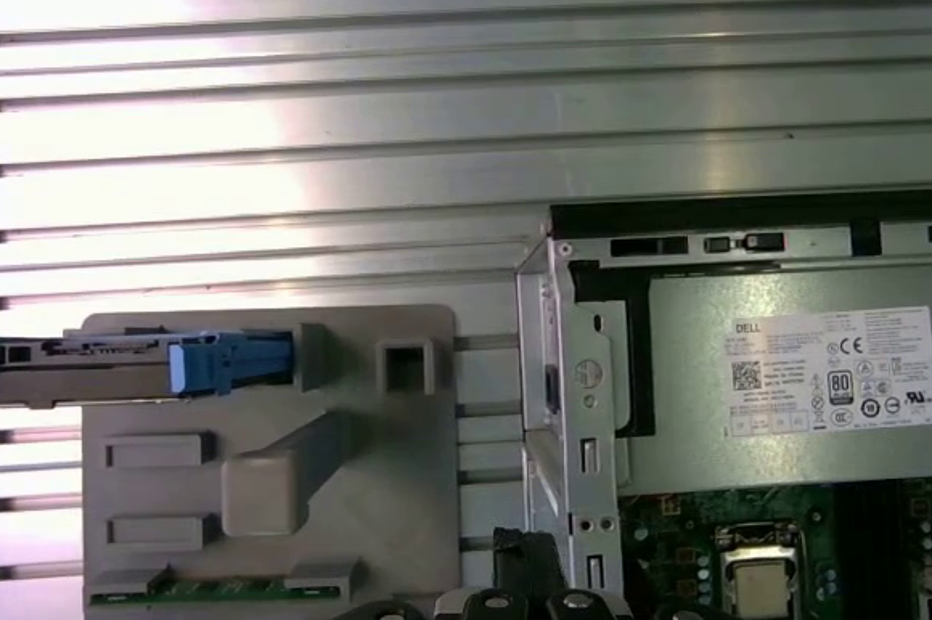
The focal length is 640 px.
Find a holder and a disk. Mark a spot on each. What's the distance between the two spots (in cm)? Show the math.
Holder: at (280, 476), depth: about 23.2 cm
Disk: at (114, 368), depth: about 22.2 cm
Gap in the image plane: about 6.9 cm
Depth gap = 23.2 - 22.2 = 1.0 cm
Total distance = sqrt(gap in the image plane^2 + depth gap^2) = sqrt(6.9^2 + 1.0^2) = 7.0 cm
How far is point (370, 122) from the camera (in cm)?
38.5
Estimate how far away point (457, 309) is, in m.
0.382
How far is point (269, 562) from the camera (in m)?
0.367
